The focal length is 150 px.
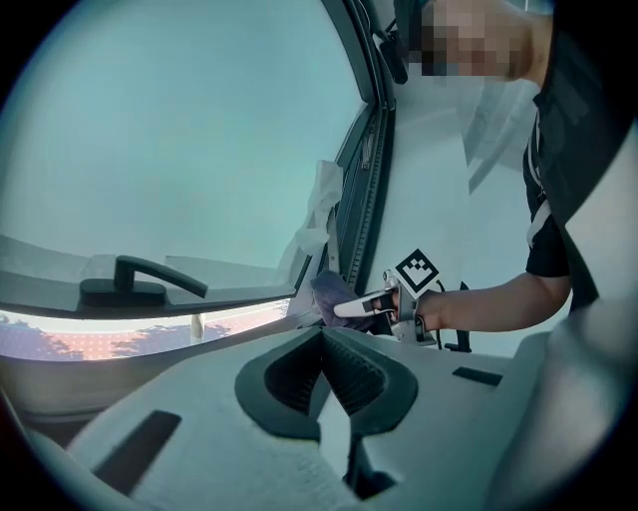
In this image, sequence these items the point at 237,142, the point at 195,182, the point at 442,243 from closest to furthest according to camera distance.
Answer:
the point at 195,182 → the point at 237,142 → the point at 442,243

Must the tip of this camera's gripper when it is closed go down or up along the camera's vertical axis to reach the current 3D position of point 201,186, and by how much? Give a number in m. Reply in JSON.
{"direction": "up", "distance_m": 0.155}

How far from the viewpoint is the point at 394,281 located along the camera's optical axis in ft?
0.76

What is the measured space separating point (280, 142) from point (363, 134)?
13.30 inches

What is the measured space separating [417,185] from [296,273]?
463 millimetres

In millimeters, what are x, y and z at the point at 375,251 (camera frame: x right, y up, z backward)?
(162, 8, -426)

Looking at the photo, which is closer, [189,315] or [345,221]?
[189,315]

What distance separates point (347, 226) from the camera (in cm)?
43.1

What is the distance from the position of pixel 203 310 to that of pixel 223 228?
0.477ft

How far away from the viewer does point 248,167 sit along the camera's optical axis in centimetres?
23.3

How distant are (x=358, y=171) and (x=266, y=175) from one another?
0.31m

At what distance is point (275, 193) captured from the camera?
308mm

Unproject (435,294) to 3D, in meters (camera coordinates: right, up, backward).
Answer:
(0.191, -0.069, -0.211)

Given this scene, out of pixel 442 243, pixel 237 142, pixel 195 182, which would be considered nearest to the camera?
pixel 195 182

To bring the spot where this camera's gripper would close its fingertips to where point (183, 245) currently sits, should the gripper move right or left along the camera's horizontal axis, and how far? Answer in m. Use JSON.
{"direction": "left", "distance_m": 0.218}

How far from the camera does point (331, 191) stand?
38.6 cm

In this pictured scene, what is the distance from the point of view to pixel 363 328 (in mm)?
266

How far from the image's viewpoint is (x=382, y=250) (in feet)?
1.38

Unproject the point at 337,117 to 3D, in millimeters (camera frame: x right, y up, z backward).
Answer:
(53, 415, -363)

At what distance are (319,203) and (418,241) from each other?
0.29 metres

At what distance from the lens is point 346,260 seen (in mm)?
416

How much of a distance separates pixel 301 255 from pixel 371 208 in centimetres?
24.3

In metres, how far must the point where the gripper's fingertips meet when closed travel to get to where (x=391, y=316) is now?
0.19

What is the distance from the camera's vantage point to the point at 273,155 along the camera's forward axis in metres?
0.26

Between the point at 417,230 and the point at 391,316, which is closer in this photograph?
the point at 391,316

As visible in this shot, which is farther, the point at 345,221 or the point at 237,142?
the point at 345,221

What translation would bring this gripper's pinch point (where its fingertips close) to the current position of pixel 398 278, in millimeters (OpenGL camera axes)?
(112, 14, -105)
